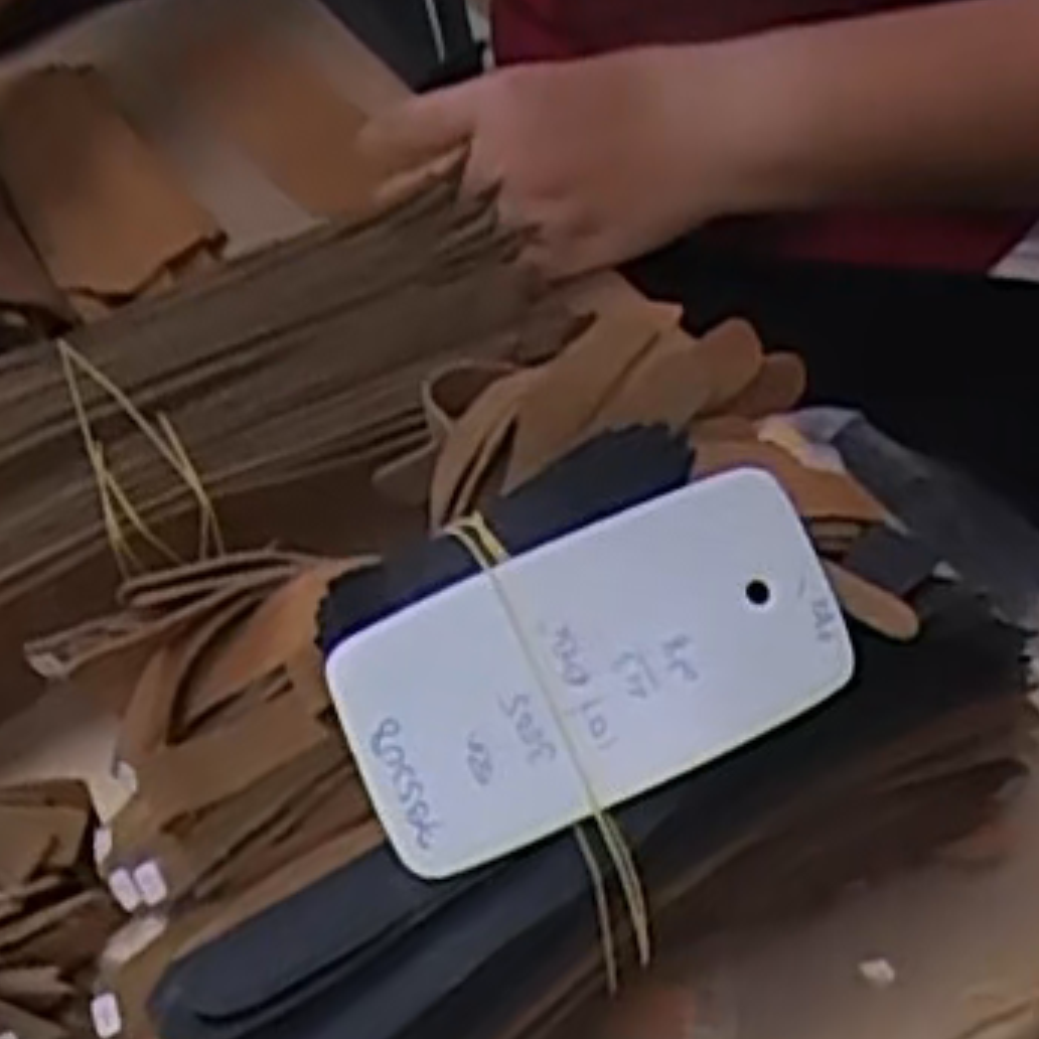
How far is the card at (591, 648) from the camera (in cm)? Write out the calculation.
Edges: (359, 773), (823, 565)
Physical size ≈ 10.4 cm
Size in pixels = √((823 - 359)² + (773 - 565)²) = 508 px
Focal length ≈ 1740 px
Depth = focal length × physical size / size in pixels = 1740 × 10.4 / 508 = 35.6 cm
